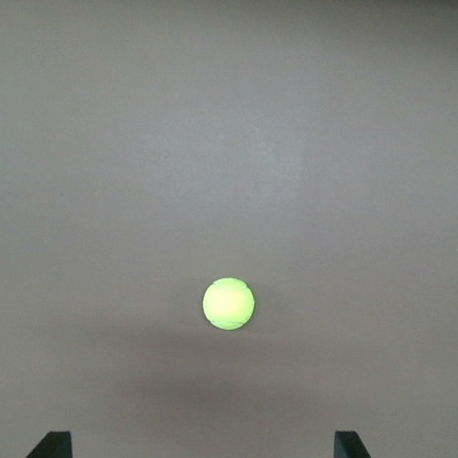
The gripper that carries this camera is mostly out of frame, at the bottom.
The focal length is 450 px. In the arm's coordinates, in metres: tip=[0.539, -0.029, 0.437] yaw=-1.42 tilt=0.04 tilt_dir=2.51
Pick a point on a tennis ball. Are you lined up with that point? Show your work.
Tennis ball: at (227, 299)
Where the gripper would land: (234, 282)
Error right in the picture ≈ -0.008 m
Error up in the picture ≈ -0.020 m
Picture right, in the arm's axes = (cos(yaw), sin(yaw)) = (cos(-1.42), sin(-1.42)) = (0.150, -0.989)
Picture up, in the arm's axes = (-sin(yaw), cos(yaw)) = (0.989, 0.150)
Move = error right × picture right + error up × picture up = -0.008 × (0.150, -0.989) + (-0.020) × (0.989, 0.150) = (-0.021, 0.005) m
New position = tip + move = (0.539, -0.029) + (-0.021, 0.005) = (0.518, -0.024) m
Length of the move = √((-0.021)² + 0.005²) = 0.022 m
Lined up (within 0.02 m)? 0.022 ≥ 0.02, so no
